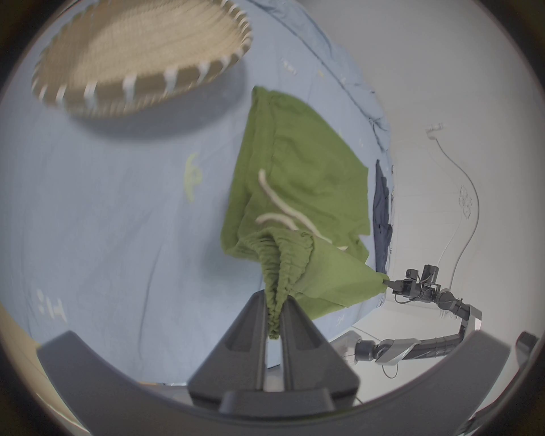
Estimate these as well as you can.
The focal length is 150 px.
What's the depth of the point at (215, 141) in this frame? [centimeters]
16.2 centimeters.
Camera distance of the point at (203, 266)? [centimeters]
15.5 centimeters.
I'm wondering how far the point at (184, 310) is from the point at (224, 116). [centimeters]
24.8 centimeters.
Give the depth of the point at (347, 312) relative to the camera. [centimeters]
40.3 centimeters.
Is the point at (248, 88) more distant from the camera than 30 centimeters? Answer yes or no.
No.
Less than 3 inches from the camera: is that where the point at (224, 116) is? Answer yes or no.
No.
